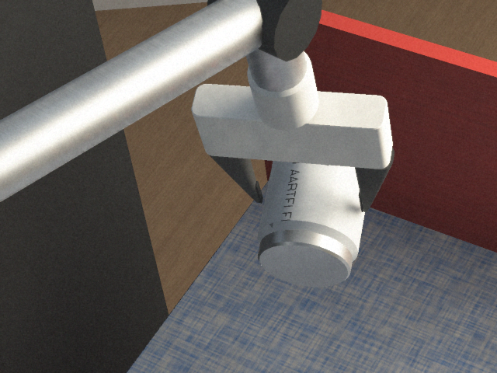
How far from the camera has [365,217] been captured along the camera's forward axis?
1668 millimetres

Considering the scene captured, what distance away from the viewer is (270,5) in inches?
37.44

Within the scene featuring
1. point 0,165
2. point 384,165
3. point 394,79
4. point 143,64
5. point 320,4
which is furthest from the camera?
point 394,79

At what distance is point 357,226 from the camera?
3.928ft

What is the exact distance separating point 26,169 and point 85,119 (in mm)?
51

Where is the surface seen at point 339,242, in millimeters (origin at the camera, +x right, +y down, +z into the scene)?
(75, 46, 1178)

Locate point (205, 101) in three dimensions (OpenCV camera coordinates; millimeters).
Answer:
(-33, -65, 1099)

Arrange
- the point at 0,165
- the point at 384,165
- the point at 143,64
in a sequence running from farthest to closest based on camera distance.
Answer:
1. the point at 384,165
2. the point at 143,64
3. the point at 0,165

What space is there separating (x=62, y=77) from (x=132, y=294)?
0.440m

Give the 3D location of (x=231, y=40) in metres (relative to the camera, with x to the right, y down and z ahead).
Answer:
(-0.011, -0.095, 0.936)

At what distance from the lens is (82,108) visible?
85.9 centimetres

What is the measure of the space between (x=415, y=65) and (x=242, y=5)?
1.794 ft

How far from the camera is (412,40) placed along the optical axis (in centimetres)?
146.8

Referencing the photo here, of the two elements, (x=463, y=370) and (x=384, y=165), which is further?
(x=463, y=370)

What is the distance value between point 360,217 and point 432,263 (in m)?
0.427

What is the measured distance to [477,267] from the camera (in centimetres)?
160.2

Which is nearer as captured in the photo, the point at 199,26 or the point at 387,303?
the point at 199,26

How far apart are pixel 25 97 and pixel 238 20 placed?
75.8cm

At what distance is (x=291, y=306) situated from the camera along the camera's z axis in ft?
5.227

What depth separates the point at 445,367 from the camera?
4.976ft

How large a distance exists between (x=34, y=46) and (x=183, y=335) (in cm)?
37.1

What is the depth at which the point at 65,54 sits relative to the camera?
1.701 m

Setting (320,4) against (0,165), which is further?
(320,4)
